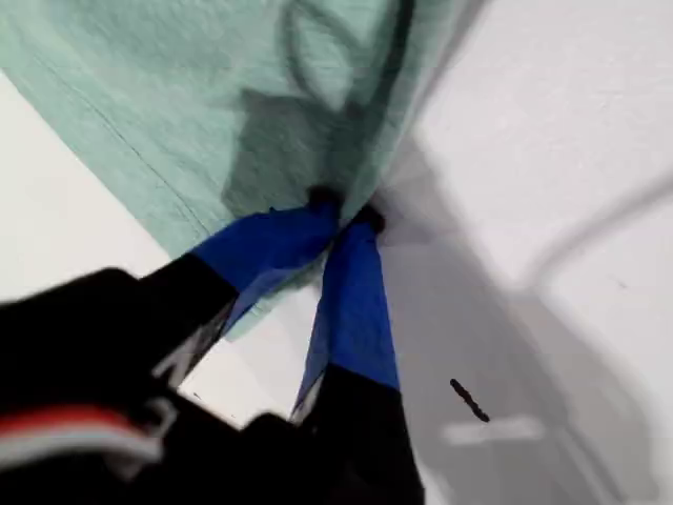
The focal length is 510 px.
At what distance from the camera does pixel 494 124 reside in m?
0.110

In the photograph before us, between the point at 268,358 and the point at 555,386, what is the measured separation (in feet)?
0.318

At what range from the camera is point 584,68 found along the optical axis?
10.0cm

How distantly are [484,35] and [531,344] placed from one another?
7.6 cm

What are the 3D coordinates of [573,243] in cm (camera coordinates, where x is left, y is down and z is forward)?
(-5.3, -0.2, 11.5)

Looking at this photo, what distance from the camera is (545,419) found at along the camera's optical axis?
0.145m

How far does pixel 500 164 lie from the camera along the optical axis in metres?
0.114

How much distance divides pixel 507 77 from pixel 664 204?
4.0 centimetres

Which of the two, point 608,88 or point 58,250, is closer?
point 608,88

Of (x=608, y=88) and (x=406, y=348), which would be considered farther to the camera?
(x=406, y=348)

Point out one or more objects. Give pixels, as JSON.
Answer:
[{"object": "t-shirt", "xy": [190, 95]}]

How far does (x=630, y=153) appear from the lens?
0.334ft

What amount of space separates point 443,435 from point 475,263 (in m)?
0.068

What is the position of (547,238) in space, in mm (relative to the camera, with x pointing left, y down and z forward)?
(-48, -3, 117)

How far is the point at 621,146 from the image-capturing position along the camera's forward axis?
0.102m

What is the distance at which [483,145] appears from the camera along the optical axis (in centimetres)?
11.3

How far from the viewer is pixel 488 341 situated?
139mm

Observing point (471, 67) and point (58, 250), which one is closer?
point (471, 67)
